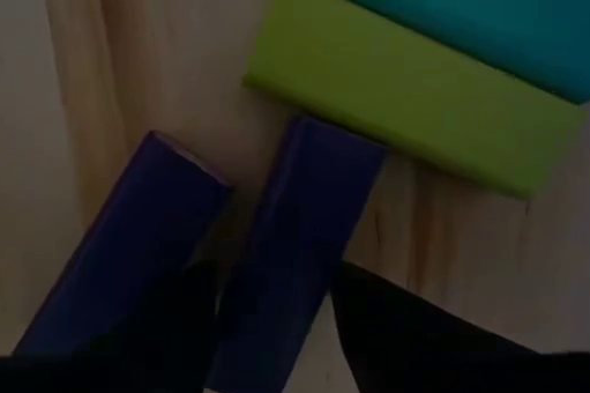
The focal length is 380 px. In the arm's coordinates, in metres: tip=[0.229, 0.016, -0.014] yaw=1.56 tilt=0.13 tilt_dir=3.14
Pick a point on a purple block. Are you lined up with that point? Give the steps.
Purple block: pixel (299, 254)
Spot straight below the gripper: (274, 276)
Error right in the image ~ 0.004 m
Error up in the image ~ 0.013 m
Image right, in the arm's axes = (cos(yaw), sin(yaw)) = (cos(1.56), sin(1.56)) = (0.011, 1.000)
Image up, in the arm's axes = (-sin(yaw), cos(yaw)) = (-1.000, 0.011)
Move = error right * image right + error up * image up = 0.004 * (0.011, 1.000) + 0.013 * (-1.000, 0.011) = (-0.013, 0.004) m
Goal = tip + move = (0.229, 0.016) + (-0.013, 0.004) = (0.216, 0.020) m
Length of the move = sqrt((-0.013)**2 + 0.004**2) = 0.014 m
Lined up (within 0.02 m)? 0.014 < 0.02, so yes
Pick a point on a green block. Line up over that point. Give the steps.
Green block: pixel (412, 98)
Spot straight below the gripper: (274, 276)
Error right in the image ~ 0.026 m
Error up in the image ~ 0.048 m
Image right, in the arm's axes = (cos(yaw), sin(yaw)) = (cos(1.56), sin(1.56)) = (0.011, 1.000)
Image up, in the arm's axes = (-sin(yaw), cos(yaw)) = (-1.000, 0.011)
Move = error right * image right + error up * image up = 0.026 * (0.011, 1.000) + 0.048 * (-1.000, 0.011) = (-0.048, 0.027) m
Goal = tip + move = (0.229, 0.016) + (-0.048, 0.027) = (0.181, 0.043) m
Length of the move = sqrt((-0.048)**2 + 0.027**2) = 0.055 m
Lined up already (within 0.02 m)? 0.055 >= 0.02, so no
